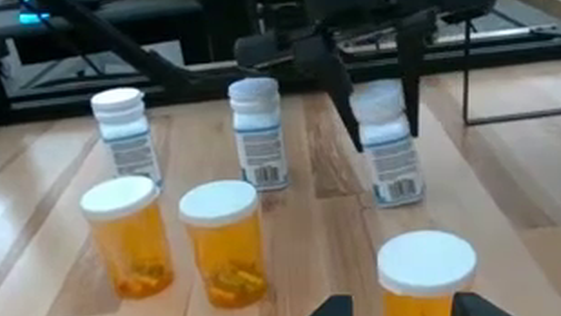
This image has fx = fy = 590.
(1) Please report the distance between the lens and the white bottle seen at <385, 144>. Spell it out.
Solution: four hundred twenty-three millimetres
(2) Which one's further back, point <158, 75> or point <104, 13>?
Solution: point <104, 13>
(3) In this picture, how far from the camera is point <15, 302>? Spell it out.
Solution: three hundred ninety-eight millimetres
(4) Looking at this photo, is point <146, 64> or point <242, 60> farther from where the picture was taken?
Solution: point <146, 64>
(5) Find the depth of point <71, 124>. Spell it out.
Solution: seven hundred forty-one millimetres
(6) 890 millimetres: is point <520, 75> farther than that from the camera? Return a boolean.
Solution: false
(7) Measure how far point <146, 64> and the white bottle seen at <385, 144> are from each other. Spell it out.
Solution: four hundred fifty-one millimetres
